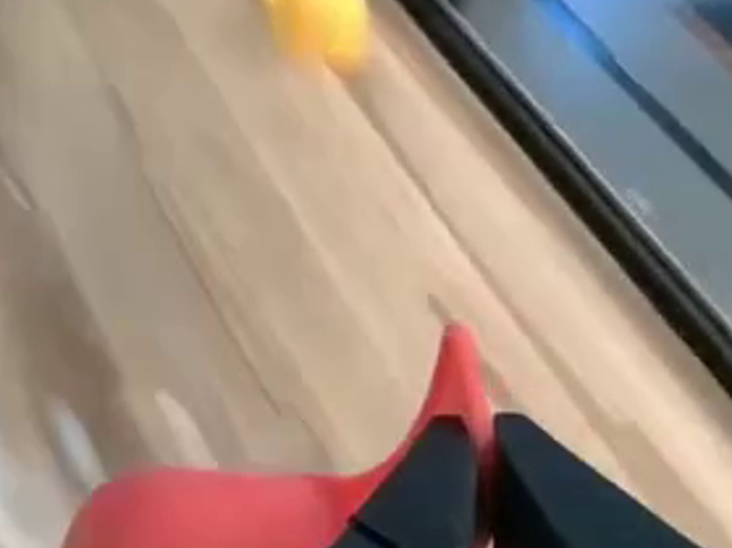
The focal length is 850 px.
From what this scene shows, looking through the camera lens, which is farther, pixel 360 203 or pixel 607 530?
pixel 360 203

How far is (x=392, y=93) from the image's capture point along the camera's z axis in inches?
24.78

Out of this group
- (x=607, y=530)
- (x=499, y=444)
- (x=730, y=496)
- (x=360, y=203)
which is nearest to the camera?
(x=607, y=530)

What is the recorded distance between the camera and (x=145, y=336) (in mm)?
454

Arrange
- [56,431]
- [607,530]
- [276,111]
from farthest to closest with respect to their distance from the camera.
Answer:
[276,111]
[56,431]
[607,530]

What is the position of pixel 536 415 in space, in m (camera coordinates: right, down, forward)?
(0.095, 0.079, 0.466)

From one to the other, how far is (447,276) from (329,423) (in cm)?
13.1

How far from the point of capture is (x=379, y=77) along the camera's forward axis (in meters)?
0.641

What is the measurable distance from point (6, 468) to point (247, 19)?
391 mm

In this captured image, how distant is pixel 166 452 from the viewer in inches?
16.27

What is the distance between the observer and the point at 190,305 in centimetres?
47.3

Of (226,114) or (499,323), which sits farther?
(226,114)

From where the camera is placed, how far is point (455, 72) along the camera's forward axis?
0.662m

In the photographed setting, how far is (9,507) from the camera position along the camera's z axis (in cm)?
38.2

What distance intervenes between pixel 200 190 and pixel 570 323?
241 millimetres

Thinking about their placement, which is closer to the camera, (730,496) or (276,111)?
(730,496)

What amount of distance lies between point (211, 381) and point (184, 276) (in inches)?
2.83

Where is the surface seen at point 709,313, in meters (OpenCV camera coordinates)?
(0.214, 0.025, 0.520)

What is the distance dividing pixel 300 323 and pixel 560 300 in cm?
16.5

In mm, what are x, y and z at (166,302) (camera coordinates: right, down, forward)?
(-108, 16, 471)

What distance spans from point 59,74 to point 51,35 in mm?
43

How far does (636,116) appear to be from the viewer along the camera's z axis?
7.259ft

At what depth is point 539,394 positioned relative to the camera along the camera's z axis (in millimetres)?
476
